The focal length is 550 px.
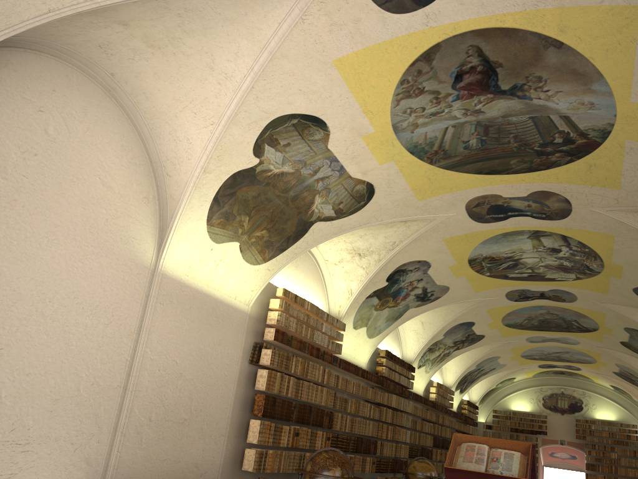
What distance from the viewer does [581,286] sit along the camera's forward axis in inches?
714

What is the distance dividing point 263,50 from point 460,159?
5.13m

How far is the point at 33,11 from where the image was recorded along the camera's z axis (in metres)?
6.57

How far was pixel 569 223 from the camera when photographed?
45.1 ft

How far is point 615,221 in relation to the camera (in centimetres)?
1279

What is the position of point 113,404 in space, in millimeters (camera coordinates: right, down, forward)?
(-3393, 2533, 9102)

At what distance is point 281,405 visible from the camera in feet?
42.0

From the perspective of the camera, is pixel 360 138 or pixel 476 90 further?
pixel 360 138

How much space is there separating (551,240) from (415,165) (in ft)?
18.5

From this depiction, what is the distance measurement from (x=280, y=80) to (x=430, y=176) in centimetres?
465

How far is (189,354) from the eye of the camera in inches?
423

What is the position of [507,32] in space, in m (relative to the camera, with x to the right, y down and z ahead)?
(2.73, -3.16, 8.01)

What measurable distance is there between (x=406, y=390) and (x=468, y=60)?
15.7 metres

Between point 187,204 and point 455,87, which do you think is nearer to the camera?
point 455,87

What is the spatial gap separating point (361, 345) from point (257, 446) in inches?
250

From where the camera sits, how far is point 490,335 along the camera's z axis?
25571 millimetres

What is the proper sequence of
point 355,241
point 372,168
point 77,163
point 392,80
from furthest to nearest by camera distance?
point 355,241
point 372,168
point 392,80
point 77,163

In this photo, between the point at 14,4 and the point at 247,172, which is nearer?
the point at 14,4

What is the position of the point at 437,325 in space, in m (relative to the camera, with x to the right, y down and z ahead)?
(4.79, 3.03, 22.40)

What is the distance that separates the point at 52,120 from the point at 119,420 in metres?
4.89

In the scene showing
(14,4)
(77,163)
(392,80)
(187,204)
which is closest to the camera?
(14,4)

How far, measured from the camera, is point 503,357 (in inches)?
1190

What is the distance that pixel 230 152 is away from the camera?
9.79 metres
